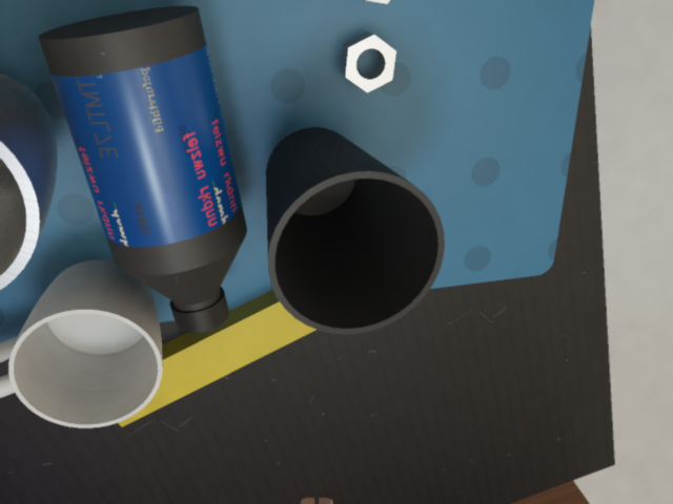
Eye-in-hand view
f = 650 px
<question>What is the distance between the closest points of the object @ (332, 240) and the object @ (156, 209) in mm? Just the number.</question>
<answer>12</answer>
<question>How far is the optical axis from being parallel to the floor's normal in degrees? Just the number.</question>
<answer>29</answer>
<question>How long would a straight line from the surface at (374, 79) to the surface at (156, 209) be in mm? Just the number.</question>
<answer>135</answer>
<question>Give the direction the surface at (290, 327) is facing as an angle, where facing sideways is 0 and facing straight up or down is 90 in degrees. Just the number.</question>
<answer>90</answer>
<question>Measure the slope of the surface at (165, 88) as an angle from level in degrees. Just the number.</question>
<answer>24</answer>
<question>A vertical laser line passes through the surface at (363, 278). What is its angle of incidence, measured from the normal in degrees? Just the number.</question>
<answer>83</answer>
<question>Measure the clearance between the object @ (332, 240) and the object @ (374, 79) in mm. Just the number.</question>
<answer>27</answer>
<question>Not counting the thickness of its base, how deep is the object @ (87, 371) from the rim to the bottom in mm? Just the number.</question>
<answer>57</answer>
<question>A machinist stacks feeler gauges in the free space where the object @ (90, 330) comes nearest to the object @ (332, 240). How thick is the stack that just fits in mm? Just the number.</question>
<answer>76</answer>
